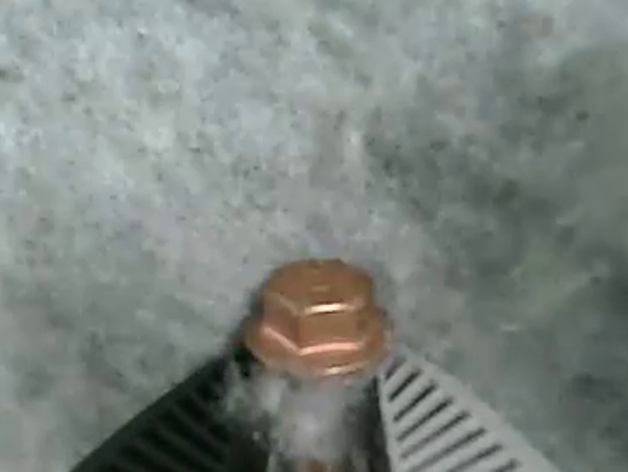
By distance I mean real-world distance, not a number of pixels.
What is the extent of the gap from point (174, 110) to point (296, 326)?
32 millimetres

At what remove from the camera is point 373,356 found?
0.104 m

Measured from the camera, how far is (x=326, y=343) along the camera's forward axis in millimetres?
102

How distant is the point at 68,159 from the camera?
10.5 centimetres

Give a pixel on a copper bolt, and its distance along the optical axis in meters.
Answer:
(317, 323), 0.103 meters

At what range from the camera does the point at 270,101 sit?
0.325 ft

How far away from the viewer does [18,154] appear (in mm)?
105

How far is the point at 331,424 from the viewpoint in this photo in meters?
0.109

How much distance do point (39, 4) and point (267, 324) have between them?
0.050 m

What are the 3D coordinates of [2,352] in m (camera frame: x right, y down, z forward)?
(-0.046, 0.017, 0.119)

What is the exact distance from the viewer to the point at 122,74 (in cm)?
9.9

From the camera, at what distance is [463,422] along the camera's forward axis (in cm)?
10.0

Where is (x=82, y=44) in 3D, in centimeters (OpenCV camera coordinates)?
(-2.9, -2.4, 9.9)

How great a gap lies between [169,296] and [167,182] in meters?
0.017
